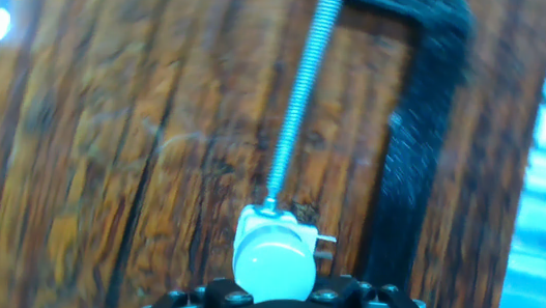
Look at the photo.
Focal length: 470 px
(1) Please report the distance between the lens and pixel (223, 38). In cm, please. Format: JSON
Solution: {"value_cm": 36.9}
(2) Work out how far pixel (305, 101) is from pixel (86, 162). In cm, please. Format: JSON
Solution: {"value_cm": 17.7}
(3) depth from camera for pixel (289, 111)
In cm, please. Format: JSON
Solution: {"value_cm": 36.2}
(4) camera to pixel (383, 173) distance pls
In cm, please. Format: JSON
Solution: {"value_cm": 37.7}
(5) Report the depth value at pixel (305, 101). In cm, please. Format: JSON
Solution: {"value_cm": 37.5}
